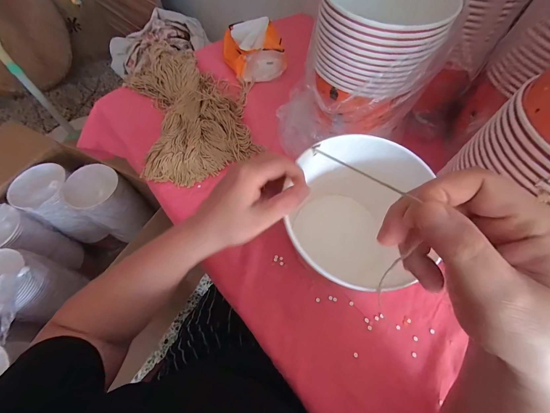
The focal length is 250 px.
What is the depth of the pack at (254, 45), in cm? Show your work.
Edges: (255, 18), (255, 82)
Physical size ≈ 13.8 cm
Apparent size = 82 - 18 = 64 px
Depth = focal length · physical size / apparent size = 250 · 13.8 / 64 = 53.9 cm
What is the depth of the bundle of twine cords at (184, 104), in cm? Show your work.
Edges: (190, 50), (190, 187)
Physical size ≈ 26.2 cm
Apparent size = 187 - 50 = 137 px
Depth = focal length · physical size / apparent size = 250 · 26.2 / 137 = 47.8 cm
